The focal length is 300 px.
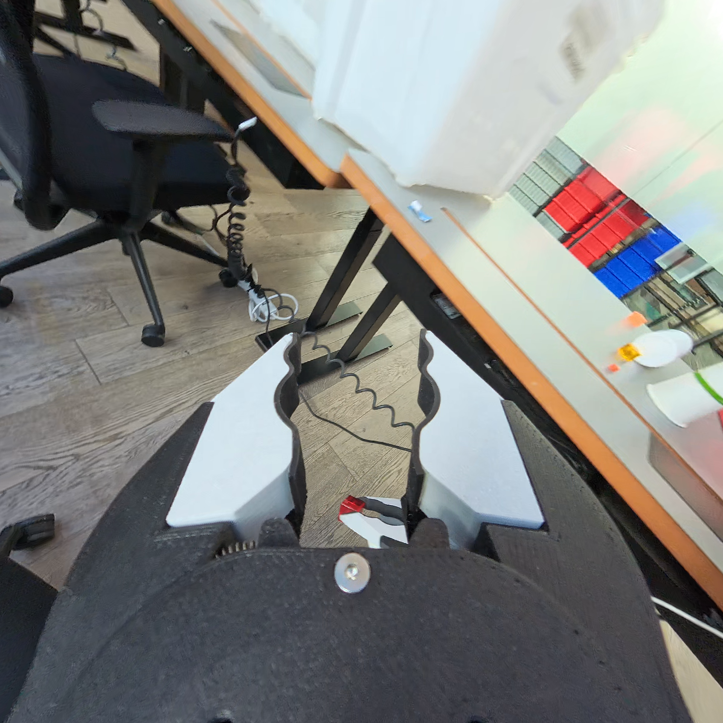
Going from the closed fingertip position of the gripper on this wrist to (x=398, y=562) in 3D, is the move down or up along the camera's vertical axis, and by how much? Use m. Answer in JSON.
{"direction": "down", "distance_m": 0.048}

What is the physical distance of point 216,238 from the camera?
4.433 ft

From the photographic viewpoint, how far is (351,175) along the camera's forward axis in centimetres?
54.2

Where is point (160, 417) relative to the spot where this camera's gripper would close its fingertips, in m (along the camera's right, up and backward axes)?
(-0.567, -0.173, -0.706)

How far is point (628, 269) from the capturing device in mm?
2250

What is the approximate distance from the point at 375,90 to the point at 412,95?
0.293 feet

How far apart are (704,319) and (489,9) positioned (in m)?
6.50

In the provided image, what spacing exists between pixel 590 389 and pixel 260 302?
1042mm

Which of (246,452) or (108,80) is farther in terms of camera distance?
(108,80)

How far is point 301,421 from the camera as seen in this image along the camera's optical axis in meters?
1.05

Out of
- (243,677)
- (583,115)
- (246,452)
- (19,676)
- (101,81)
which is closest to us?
(243,677)

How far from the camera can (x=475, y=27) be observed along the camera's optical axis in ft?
1.31

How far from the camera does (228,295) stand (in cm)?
120.1

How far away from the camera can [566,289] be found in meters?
0.71

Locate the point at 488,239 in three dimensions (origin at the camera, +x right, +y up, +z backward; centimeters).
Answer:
(27.0, 25.9, -64.2)

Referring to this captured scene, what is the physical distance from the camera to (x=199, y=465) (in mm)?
73

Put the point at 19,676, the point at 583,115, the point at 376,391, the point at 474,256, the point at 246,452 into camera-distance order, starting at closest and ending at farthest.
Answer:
the point at 246,452 → the point at 19,676 → the point at 474,256 → the point at 376,391 → the point at 583,115

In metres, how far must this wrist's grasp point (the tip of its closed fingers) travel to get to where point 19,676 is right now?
0.42

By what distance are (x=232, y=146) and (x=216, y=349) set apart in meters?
0.60

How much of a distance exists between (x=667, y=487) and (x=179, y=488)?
588mm

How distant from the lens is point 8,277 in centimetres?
87.1

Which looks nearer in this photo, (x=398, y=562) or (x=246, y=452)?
(x=398, y=562)

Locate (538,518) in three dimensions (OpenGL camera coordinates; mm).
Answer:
(36, -32, -61)

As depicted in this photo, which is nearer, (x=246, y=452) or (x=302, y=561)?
(x=302, y=561)

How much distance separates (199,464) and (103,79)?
4.022 ft

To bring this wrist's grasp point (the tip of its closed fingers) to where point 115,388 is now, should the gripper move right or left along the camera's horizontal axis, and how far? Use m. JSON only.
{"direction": "left", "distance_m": 0.686}

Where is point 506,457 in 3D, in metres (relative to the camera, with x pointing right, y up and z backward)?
(0.035, -0.023, -0.074)
